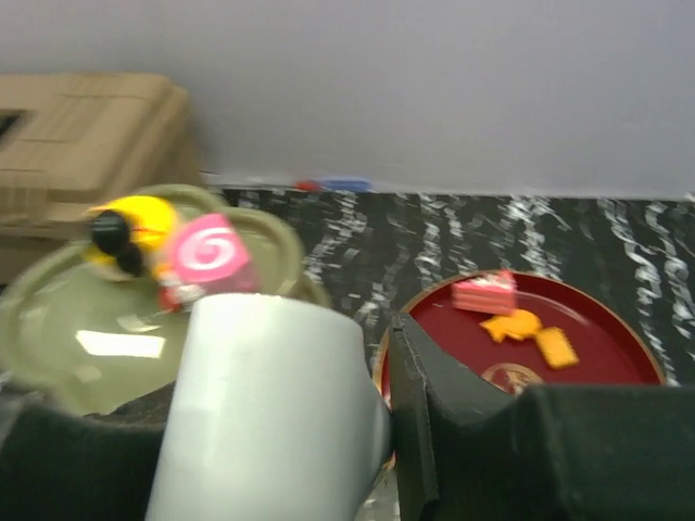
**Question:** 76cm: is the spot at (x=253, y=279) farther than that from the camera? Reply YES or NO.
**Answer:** NO

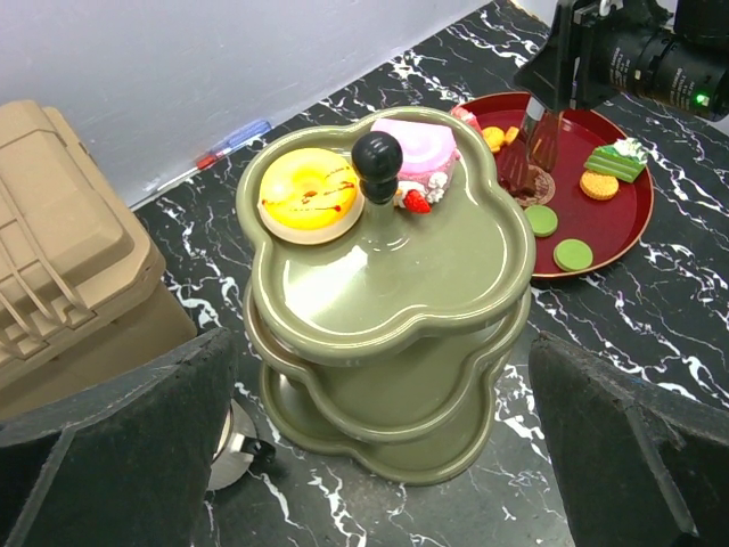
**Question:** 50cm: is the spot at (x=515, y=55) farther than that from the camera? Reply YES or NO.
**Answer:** YES

